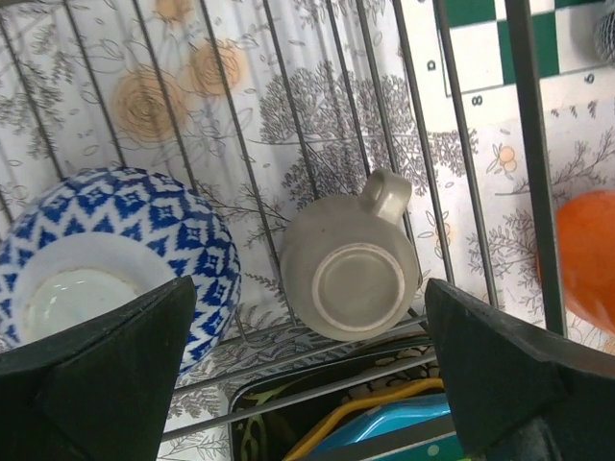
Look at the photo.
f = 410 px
nearer item, the upside-down small grey cup near <348, 274> vs the spot at pixel <446, 90>: The upside-down small grey cup near <348, 274>
the blue-and-white patterned bowl near <110, 250> camera depth: 16.6 cm
closer to camera (the spot at pixel <272, 248> vs the spot at pixel <160, 239>): The spot at pixel <160, 239>
the spot at pixel <580, 49> camera range: 24.7 cm
spatial distance the blue-and-white patterned bowl near <110, 250> to the upside-down small grey cup near <348, 274>: 9.7 cm
depth to the spot at pixel <289, 312>: 25.3 cm
